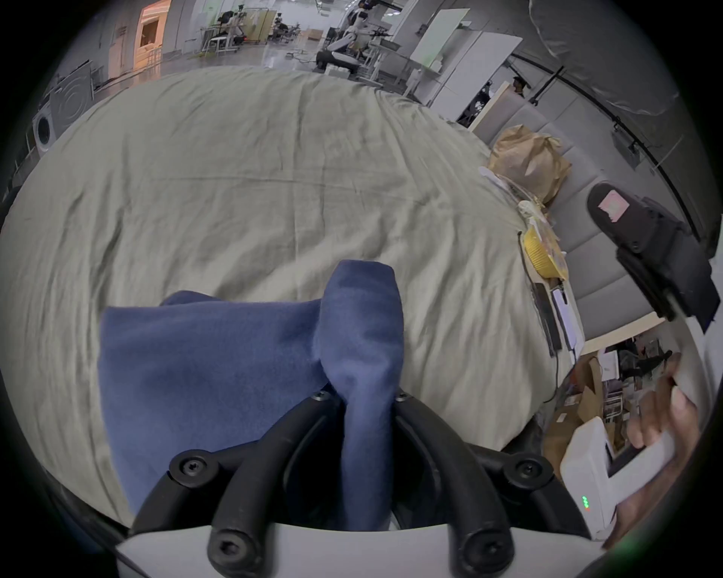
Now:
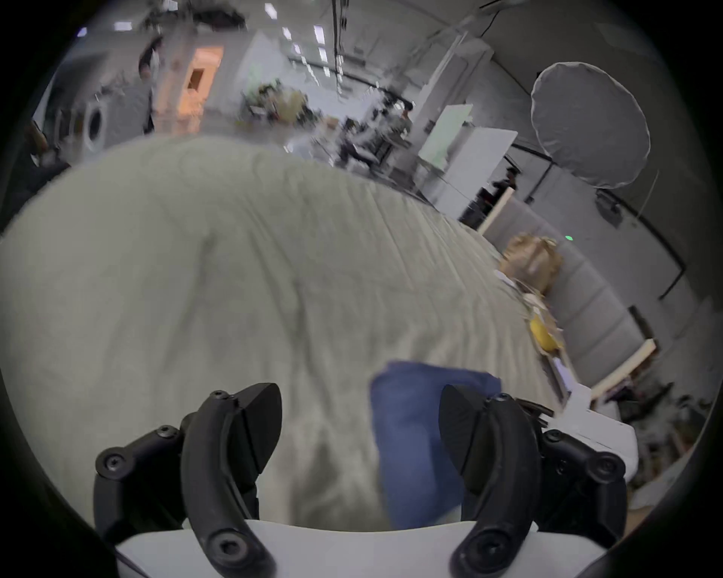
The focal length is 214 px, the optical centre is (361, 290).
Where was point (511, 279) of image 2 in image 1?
[501, 179]
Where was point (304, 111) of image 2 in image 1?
[279, 28]
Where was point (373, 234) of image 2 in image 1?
[264, 120]
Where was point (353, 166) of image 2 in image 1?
[330, 72]
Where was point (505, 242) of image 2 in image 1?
[496, 138]
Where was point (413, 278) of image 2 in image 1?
[299, 162]
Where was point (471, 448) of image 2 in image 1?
on the gripper
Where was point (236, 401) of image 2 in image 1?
on the gripper
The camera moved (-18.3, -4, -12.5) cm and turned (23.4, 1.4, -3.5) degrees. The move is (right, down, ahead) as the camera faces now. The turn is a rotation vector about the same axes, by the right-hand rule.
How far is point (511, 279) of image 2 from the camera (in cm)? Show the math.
Match in image 1: (501, 179)
Lens distortion: too large to triangulate
Depth by eye ~ 79.8 cm
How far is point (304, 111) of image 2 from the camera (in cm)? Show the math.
Match in image 1: (279, 28)
Lens distortion: too large to triangulate
Depth by eye ~ 474.1 cm
